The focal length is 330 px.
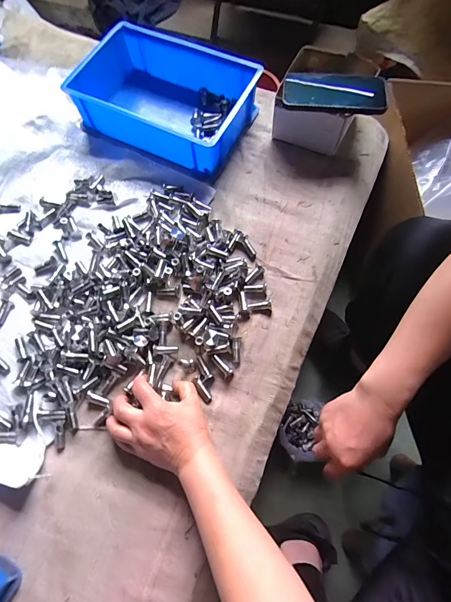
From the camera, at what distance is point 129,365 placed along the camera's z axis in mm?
459

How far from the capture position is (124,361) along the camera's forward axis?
0.460m

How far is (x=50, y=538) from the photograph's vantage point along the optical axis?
1.295 feet

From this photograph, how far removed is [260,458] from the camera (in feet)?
1.399

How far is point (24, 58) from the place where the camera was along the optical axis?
74.5 centimetres

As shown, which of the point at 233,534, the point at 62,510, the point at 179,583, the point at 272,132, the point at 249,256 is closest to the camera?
the point at 233,534

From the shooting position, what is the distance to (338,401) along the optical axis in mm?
398

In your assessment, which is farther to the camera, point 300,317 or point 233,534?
point 300,317

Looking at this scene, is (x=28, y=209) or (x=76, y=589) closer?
(x=76, y=589)

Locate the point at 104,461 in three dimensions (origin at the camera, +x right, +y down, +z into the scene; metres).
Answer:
(-0.156, 0.207, 0.429)

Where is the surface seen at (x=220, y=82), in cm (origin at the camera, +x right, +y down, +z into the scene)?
(-1.0, -41.8, 63.4)

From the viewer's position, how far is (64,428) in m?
0.438

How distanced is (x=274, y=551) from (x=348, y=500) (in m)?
0.428

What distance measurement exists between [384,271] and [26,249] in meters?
0.543

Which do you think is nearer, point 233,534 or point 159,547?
point 233,534

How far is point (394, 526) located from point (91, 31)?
5.837 ft

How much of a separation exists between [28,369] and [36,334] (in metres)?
0.049

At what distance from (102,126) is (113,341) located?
41.3 cm

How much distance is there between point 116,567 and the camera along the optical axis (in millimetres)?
381

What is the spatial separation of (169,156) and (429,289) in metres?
0.481

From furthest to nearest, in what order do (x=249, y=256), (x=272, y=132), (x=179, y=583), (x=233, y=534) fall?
(x=272, y=132)
(x=249, y=256)
(x=179, y=583)
(x=233, y=534)

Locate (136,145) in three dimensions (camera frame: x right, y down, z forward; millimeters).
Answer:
(-166, -289, 619)

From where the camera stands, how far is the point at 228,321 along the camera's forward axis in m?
0.479
